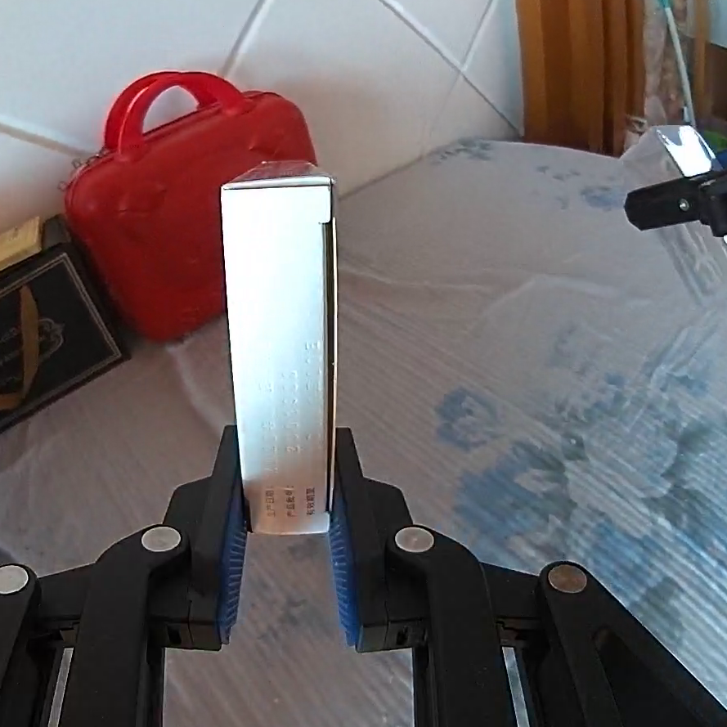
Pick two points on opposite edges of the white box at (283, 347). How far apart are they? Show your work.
Physical size ~ 1.7 cm
Edges: (229, 348), (335, 347)
Size in the image = sqrt((335 - 229)**2 + (348 - 347)**2) = 106 px
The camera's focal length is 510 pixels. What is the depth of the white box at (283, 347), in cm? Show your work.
Distance = focal length * physical size / size in the image = 510 * 1.7 / 106 = 8.2 cm
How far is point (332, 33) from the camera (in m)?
0.697
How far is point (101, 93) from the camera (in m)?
0.570
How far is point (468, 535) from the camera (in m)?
0.355
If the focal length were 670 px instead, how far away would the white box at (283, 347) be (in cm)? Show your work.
Distance = focal length * physical size / size in the image = 670 * 1.7 / 106 = 10.7 cm
